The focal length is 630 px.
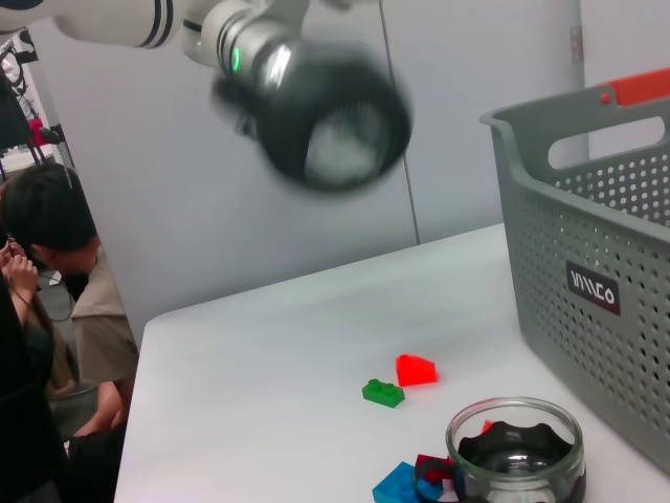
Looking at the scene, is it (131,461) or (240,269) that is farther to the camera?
(240,269)

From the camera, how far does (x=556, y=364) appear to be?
1.615 ft

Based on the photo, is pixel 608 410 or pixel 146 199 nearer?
pixel 608 410

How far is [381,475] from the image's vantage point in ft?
1.426

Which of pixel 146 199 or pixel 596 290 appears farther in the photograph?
pixel 146 199

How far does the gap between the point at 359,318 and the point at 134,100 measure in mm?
364

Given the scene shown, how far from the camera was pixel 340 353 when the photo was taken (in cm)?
60.6

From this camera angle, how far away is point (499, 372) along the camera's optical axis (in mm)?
524

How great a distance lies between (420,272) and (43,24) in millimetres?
501

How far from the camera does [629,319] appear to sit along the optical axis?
370mm

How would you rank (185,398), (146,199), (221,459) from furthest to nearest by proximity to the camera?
(146,199), (185,398), (221,459)

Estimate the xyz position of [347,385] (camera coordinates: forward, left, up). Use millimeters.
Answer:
(552, -5, -115)

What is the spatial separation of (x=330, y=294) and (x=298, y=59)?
0.358 m

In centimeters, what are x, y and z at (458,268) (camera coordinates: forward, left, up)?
(74.0, -13.6, -1.9)

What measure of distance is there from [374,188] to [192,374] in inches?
13.95

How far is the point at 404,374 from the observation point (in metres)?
0.532

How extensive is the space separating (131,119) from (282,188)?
0.642 ft

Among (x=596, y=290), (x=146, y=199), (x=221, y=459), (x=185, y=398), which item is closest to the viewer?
(x=596, y=290)

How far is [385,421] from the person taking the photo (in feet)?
1.613

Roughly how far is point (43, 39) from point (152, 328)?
0.344 m

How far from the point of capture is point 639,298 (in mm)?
355

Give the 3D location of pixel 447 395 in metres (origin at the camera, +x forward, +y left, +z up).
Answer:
(0.508, -0.085, -0.114)

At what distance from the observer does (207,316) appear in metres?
0.756
